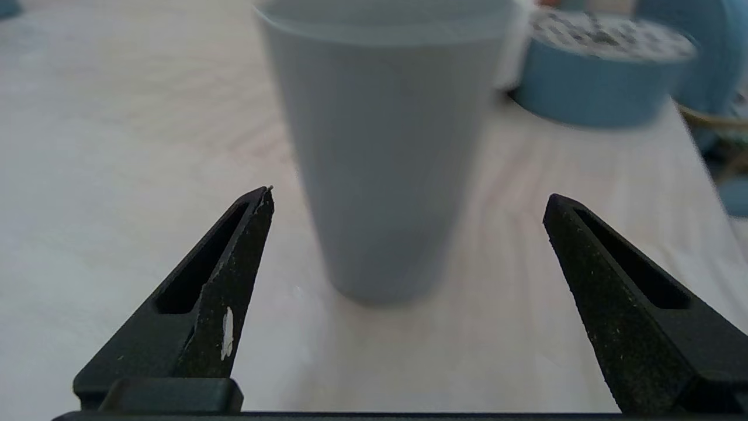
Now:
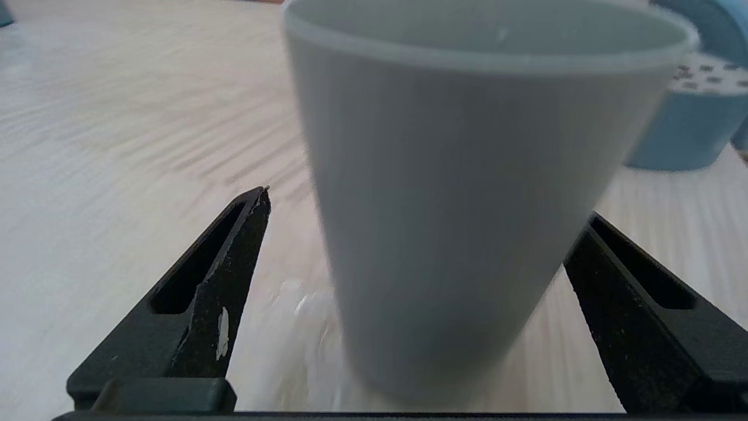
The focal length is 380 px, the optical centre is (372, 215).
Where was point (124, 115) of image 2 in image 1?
[127, 94]
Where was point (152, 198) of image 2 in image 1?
[155, 163]
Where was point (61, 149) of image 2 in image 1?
[73, 125]
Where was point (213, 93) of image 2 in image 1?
[208, 72]
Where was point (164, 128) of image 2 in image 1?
[164, 105]
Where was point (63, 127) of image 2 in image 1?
[73, 106]
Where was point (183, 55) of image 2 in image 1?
[181, 39]
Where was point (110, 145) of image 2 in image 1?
[116, 120]
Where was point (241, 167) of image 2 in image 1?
[232, 136]
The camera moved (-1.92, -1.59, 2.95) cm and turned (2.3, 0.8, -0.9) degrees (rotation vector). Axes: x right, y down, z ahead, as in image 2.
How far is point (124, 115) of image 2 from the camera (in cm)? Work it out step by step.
Match in image 1: (127, 94)
Lens distortion: small
Corrected for the turn = (127, 94) rotated by (-2.3, -0.8, 0.9) degrees = (124, 106)
Disparity in y = 106 - 115 = -9 px, too small to triangulate
Depth by eye: about 29.6 cm
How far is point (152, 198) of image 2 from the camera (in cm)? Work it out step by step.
Match in image 1: (155, 163)
Lens distortion: small
Corrected for the turn = (155, 163) rotated by (-2.3, -0.8, 0.9) degrees = (150, 175)
Disparity in y = 175 - 198 = -23 px
Pixels from centre = 175 - 215 = -40 px
Depth = (focal length * move down - pixels from centre * move ahead) / disparity = (380 * (-1.59) - (-40) * 2.95) / (-23) = (-604.2 - (-118)) / (-23) = -486.2 / (-23) = 21.1 cm
